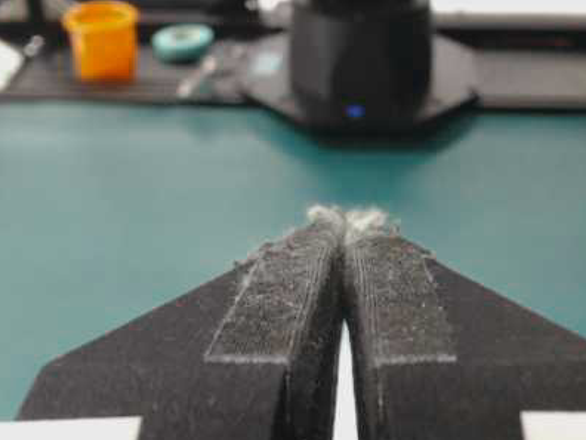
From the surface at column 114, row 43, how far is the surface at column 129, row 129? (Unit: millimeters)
Roughly 113 mm
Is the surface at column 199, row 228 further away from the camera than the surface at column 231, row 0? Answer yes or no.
No
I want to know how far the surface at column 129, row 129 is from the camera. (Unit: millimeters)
Roughly 809 mm
